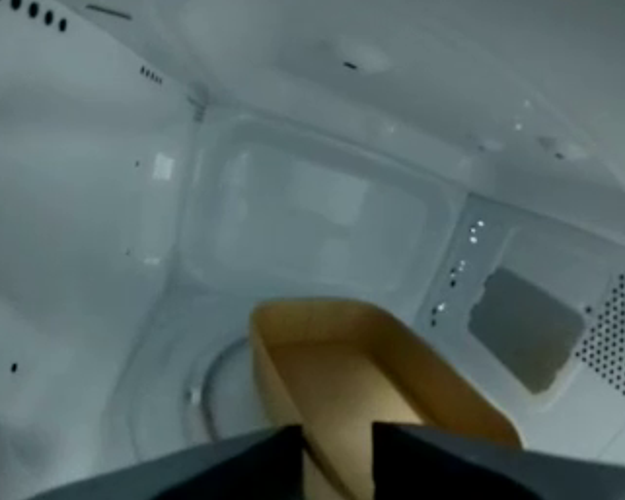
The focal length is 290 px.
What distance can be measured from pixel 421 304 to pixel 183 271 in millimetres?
293

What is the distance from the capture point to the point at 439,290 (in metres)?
0.347

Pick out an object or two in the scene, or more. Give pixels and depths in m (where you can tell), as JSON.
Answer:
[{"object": "round turntable", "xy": [172, 370], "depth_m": 0.195}, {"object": "tan container", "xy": [380, 370]}]

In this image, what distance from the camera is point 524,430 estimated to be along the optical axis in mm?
185

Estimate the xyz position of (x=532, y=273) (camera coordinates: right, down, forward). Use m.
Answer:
(0.199, 0.017, 0.227)

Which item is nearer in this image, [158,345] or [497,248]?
[158,345]

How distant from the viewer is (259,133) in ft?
0.922

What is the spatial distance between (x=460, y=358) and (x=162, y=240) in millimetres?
325

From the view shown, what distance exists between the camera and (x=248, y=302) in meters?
0.303

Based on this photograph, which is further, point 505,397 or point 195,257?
point 195,257

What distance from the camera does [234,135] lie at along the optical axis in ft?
0.911

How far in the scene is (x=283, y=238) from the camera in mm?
317

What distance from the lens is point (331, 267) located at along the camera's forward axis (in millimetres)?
337

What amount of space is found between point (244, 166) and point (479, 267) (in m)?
0.270

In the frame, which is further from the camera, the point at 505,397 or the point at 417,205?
the point at 417,205

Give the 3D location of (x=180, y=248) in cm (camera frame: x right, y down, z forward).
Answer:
(-13.3, -0.4, 28.3)

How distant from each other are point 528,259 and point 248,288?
286 millimetres

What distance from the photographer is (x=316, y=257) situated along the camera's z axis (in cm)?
33.1
